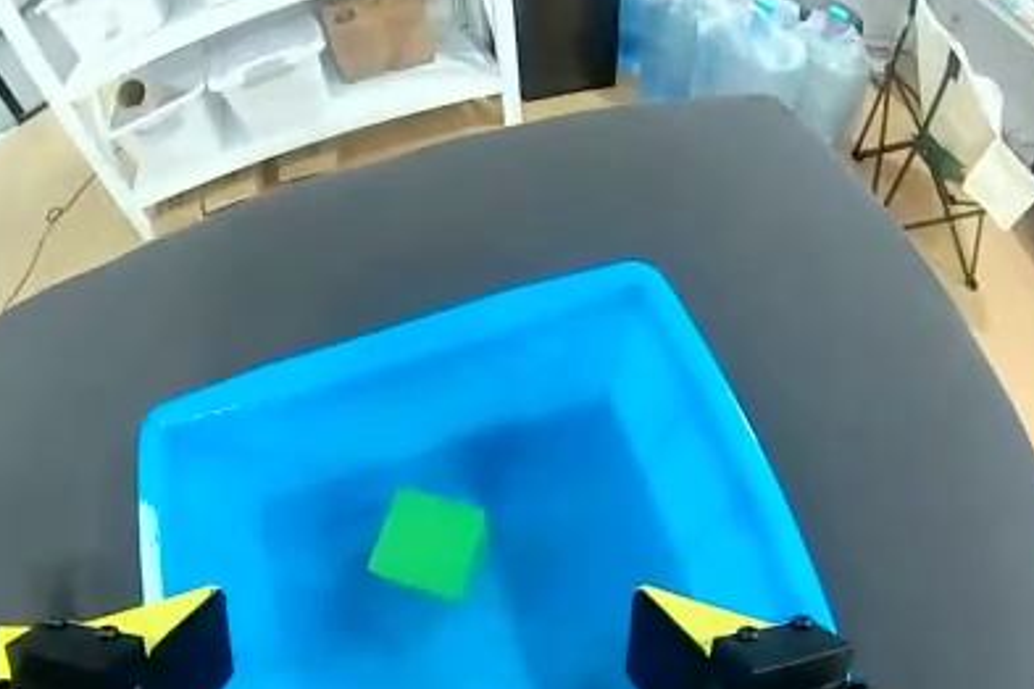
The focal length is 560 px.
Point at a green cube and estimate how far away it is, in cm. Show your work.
Pixel: (427, 545)
Edges: (383, 527), (478, 559)
Size in the image = sqrt((478 - 383)^2 + (559 - 527)^2) = 100 px
Actual size ≈ 3.1 cm
Distance from the camera = focal length * actual size / size in the image = 560 * 3.1 / 100 = 17.4 cm
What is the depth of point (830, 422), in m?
0.199
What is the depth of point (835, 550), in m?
0.175
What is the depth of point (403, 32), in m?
1.233
